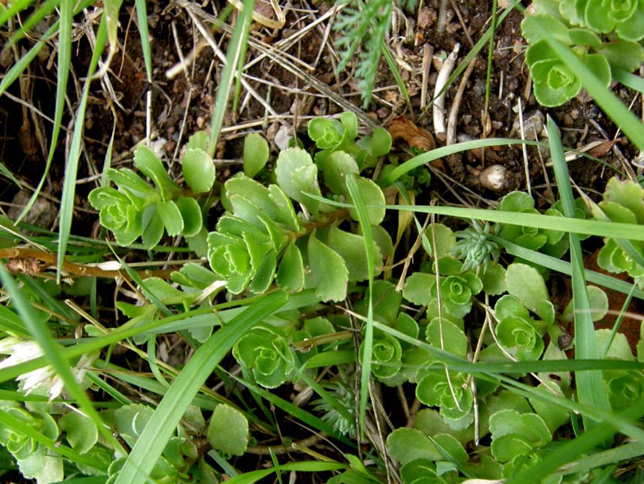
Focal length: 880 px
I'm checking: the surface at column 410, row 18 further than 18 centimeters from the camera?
yes
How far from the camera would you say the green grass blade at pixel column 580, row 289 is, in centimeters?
Around 24.7 centimeters.
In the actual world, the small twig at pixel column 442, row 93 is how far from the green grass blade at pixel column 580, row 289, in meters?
Just about 0.087 meters.
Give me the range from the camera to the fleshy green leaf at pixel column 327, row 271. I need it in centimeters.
I'd say 26.4 centimeters.
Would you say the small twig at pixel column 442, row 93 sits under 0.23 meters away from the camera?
no
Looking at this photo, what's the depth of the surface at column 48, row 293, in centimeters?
31.1 centimeters or so.
